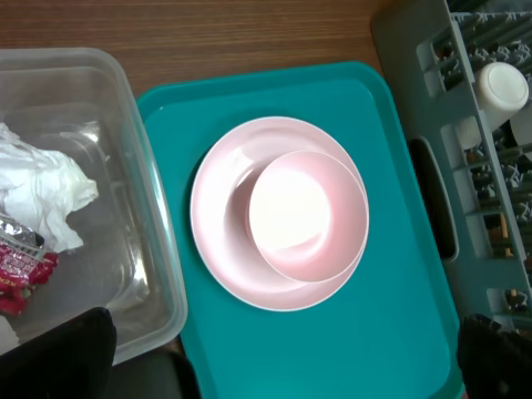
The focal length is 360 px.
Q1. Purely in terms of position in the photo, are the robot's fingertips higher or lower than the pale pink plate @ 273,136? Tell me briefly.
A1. In the photo, the robot's fingertips appear lower than the pale pink plate @ 273,136.

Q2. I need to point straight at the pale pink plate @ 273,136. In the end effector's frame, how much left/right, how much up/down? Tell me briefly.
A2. Move 15 millimeters to the left and 29 millimeters down.

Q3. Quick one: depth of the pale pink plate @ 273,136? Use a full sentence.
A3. The distance between the camera and the pale pink plate @ 273,136 comes out to 361 millimeters.

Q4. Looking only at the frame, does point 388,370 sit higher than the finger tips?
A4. No.

